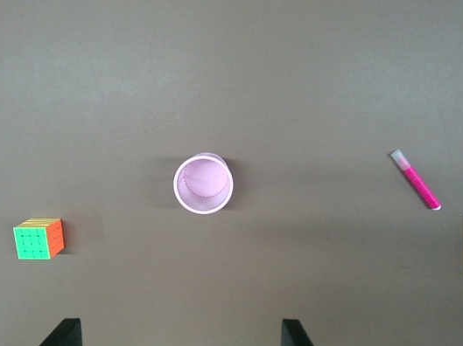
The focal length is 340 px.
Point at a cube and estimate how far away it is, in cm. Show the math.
Position in the image: (38, 236)
Edge pixels: (38, 218), (38, 259)
Apparent size = 259 − 218 = 41 px
Actual size ≈ 7.5 cm
Distance = focal length × actual size / apparent size = 340 × 7.5 / 41 = 62.2 cm
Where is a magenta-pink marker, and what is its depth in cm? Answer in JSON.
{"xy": [411, 174], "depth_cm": 57.9}
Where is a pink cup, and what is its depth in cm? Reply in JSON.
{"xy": [203, 181], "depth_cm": 60.3}
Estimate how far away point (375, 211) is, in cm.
60.5
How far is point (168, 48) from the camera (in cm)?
55.8
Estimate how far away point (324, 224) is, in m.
0.616
